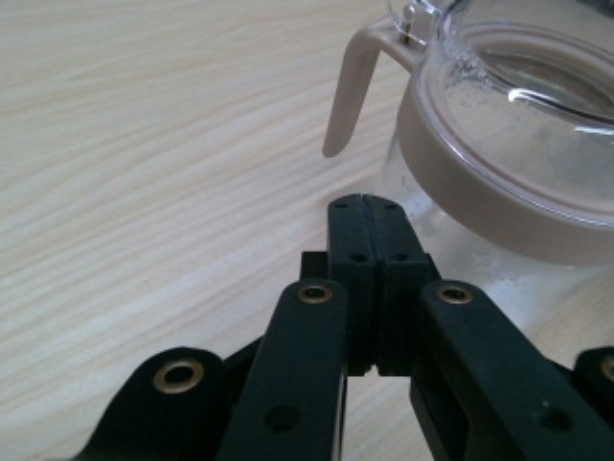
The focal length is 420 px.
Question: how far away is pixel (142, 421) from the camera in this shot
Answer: Approximately 5.4 cm.

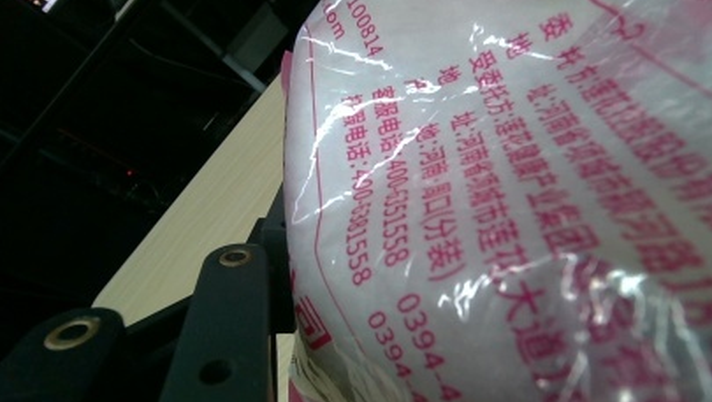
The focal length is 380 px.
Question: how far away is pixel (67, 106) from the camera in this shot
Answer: Approximately 92.3 cm.

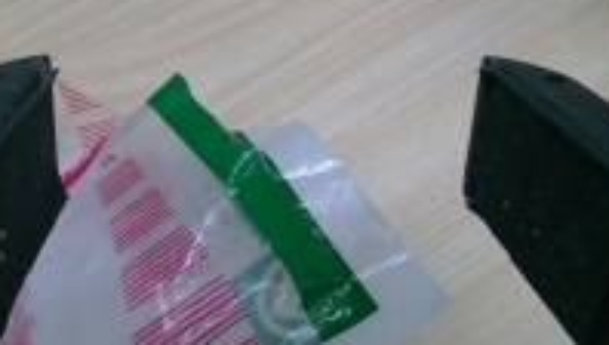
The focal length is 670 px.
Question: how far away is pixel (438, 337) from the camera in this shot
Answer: Approximately 17.2 cm.

